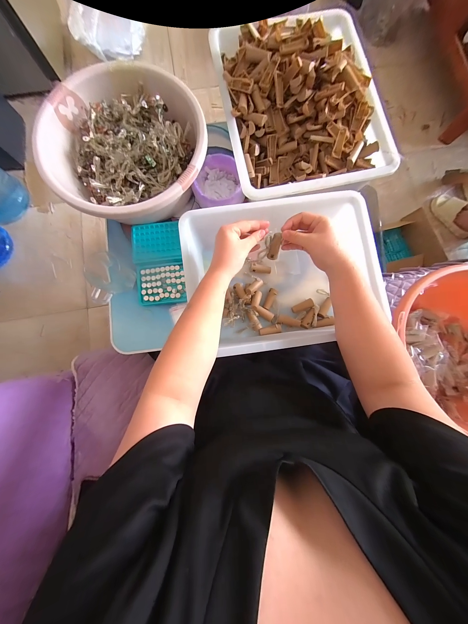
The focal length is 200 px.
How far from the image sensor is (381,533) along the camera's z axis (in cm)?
15.4

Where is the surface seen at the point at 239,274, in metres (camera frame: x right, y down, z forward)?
(0.012, -0.090, 0.483)

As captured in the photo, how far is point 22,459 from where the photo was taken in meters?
0.41

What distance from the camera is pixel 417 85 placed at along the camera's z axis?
50.54 inches

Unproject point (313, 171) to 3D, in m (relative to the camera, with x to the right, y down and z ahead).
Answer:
(0.173, -0.306, 0.441)

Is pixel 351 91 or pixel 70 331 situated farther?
pixel 70 331

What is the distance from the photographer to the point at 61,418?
494mm

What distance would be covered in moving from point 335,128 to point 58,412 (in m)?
0.88

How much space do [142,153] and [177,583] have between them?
0.62 m

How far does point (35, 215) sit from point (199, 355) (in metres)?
1.35

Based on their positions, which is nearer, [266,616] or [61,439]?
[266,616]

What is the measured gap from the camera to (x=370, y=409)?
0.32 metres

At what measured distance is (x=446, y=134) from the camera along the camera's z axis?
110.6 centimetres

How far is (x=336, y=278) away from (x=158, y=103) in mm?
512

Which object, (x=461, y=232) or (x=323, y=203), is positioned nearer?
(x=323, y=203)

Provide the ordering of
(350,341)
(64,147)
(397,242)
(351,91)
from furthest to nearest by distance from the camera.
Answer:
(397,242) → (64,147) → (351,91) → (350,341)

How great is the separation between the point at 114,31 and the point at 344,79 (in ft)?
5.05

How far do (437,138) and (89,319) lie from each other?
208.7 centimetres

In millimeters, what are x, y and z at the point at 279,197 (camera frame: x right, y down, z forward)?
(94, -235, 417)

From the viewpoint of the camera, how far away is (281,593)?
140 millimetres

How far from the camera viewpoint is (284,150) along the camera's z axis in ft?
1.49

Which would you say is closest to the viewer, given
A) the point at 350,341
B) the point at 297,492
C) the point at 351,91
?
the point at 297,492

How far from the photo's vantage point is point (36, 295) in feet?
3.32
